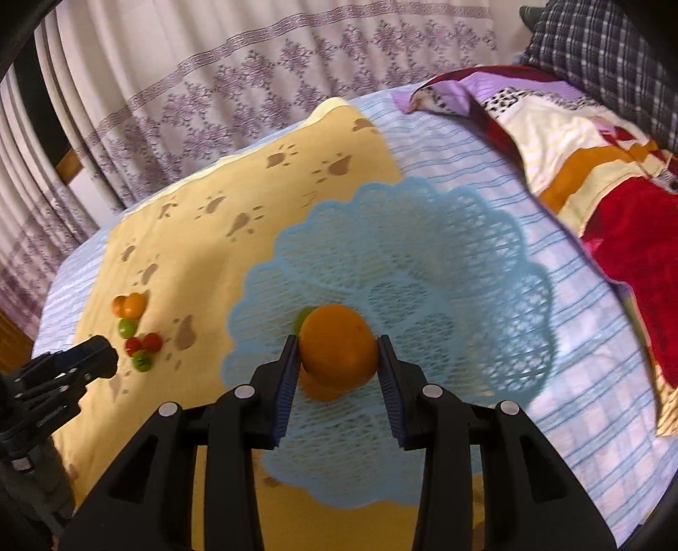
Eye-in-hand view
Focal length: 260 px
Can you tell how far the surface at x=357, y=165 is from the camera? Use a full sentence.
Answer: The camera sees the surface at x=357, y=165 at a depth of 12.6 inches.
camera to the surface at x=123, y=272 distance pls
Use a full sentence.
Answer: In this image, the depth of the surface at x=123, y=272 is roughly 14.9 inches.
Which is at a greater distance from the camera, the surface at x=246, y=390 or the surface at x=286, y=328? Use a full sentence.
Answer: Of the surface at x=246, y=390 and the surface at x=286, y=328, the camera is farther from the surface at x=286, y=328.
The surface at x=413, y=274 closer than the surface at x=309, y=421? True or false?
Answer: false
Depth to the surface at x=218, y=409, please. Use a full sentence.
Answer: From the viewpoint of this photo, the surface at x=218, y=409 is 2.6 inches away.
